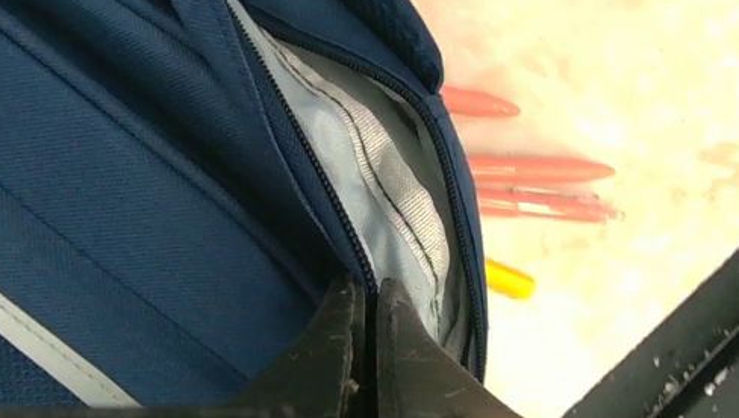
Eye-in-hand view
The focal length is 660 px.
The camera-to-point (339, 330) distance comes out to 10.7cm.
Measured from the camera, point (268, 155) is 15.6cm away.
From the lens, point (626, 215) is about 32.7cm away.
